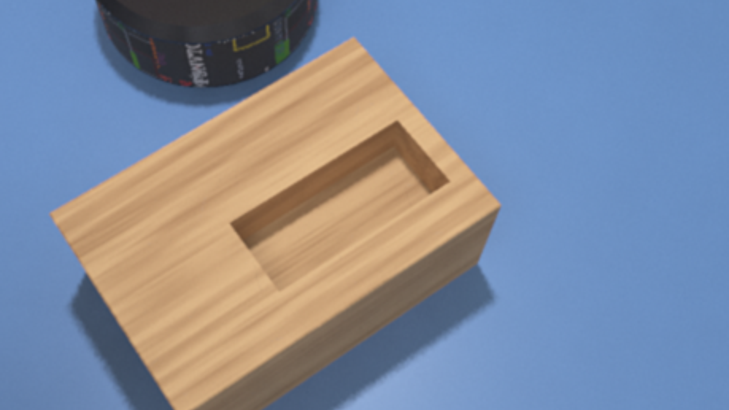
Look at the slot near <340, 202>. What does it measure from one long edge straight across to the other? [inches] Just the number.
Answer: 1
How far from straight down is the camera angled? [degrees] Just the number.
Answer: 27
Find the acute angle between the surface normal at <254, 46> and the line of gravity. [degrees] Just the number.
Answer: 90
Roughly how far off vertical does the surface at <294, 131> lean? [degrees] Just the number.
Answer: 90
